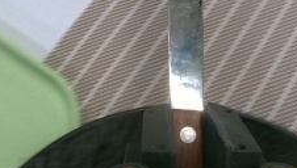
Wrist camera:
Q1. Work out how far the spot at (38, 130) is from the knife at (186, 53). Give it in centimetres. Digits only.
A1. 9.7

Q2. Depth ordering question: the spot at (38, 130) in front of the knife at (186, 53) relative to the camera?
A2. no

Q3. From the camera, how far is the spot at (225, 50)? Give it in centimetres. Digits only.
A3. 16.5

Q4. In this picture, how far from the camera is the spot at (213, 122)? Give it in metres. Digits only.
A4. 0.088

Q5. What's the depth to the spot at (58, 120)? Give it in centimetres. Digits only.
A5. 15.7

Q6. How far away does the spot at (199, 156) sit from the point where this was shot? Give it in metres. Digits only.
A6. 0.092

